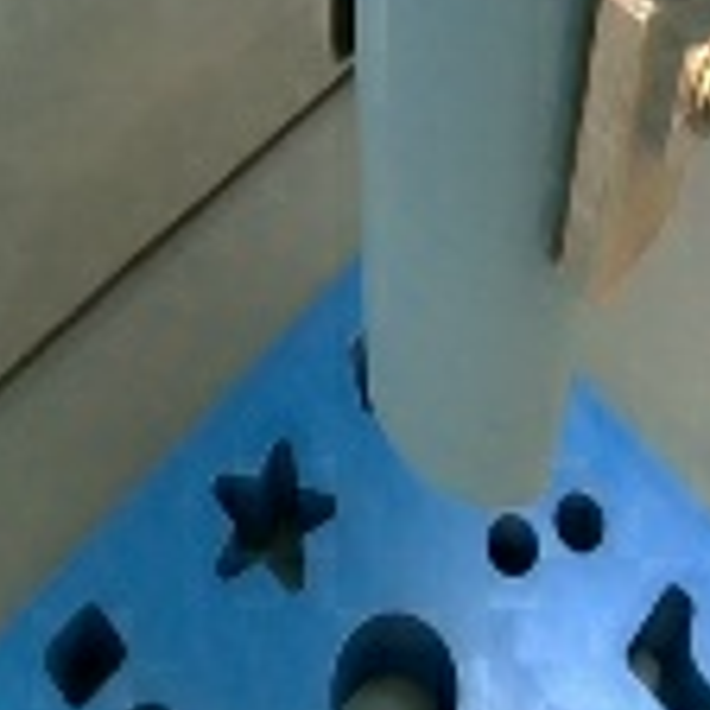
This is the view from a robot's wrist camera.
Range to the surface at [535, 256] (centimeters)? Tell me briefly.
In this image, the depth of the surface at [535, 256] is roughly 15.0 centimeters.
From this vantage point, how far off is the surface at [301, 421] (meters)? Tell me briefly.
The camera sees the surface at [301, 421] at a depth of 0.376 meters.
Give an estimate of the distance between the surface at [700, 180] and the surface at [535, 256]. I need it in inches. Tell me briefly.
The surface at [700, 180] and the surface at [535, 256] are 14.5 inches apart.
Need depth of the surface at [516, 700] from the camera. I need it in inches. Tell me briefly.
The camera sees the surface at [516, 700] at a depth of 13.1 inches.
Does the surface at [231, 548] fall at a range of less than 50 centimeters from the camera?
Yep.
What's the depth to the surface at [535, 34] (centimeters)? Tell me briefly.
The surface at [535, 34] is at a depth of 12.4 centimeters.
